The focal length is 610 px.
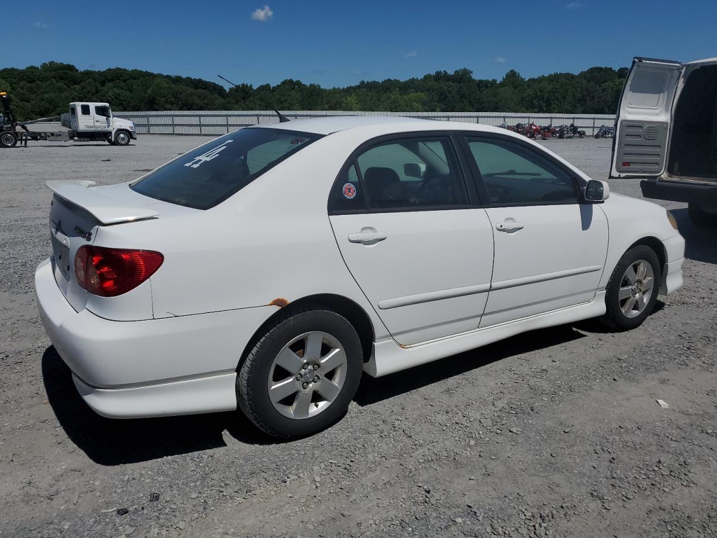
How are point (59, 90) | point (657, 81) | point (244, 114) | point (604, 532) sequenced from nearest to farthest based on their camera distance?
point (604, 532), point (657, 81), point (244, 114), point (59, 90)

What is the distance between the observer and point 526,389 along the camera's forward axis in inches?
152

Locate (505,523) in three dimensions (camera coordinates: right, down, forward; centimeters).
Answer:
(63, 108, 258)

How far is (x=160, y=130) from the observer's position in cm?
4862

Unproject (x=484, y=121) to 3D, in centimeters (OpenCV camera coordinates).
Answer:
(1036, -1212, 4999)

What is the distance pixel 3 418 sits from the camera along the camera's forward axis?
3.34 metres

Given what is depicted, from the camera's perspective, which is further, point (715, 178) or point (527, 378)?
point (715, 178)

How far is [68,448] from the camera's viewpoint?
308 centimetres

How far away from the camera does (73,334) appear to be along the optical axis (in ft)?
8.89

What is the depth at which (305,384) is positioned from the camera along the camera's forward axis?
3138 mm

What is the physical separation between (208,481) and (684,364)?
331cm

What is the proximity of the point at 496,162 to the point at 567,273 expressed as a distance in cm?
92

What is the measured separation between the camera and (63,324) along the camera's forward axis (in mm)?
2814

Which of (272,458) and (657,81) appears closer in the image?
(272,458)

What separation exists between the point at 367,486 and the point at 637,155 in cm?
737

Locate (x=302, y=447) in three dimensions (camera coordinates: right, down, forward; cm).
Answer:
(-29, 93, 317)

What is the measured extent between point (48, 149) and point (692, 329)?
2972 cm

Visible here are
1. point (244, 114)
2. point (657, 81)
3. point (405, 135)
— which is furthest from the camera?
point (244, 114)

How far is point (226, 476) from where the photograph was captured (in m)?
2.90

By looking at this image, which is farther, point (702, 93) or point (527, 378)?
point (702, 93)

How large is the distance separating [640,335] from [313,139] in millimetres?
3127

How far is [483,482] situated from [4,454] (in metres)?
2.34

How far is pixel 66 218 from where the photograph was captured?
3158 mm
